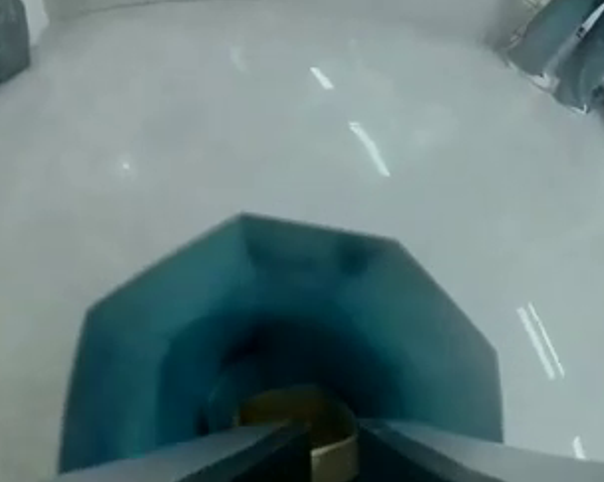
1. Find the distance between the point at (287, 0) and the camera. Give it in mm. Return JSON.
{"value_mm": 987}
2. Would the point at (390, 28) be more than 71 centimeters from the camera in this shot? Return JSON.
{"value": true}
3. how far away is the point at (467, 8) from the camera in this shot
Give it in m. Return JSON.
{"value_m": 1.146}
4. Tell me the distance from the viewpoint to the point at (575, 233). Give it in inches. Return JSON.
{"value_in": 27.8}
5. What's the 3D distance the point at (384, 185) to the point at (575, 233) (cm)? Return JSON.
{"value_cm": 67.4}
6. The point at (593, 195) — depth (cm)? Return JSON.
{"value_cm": 86.3}
